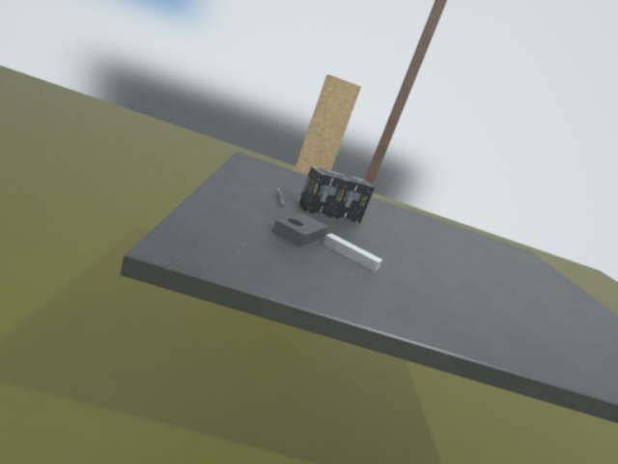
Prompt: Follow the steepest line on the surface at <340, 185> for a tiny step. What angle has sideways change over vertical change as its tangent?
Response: 0 degrees

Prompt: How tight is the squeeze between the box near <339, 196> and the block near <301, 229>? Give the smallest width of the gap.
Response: 3.6in

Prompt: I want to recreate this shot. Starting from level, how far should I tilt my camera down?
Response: 18 degrees

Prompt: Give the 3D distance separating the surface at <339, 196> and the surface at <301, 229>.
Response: 9.0in

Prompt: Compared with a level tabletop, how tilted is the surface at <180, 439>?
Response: 0 degrees

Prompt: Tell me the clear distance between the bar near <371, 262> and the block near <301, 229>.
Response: 0.6in

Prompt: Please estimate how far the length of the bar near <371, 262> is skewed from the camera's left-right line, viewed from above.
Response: 30 degrees

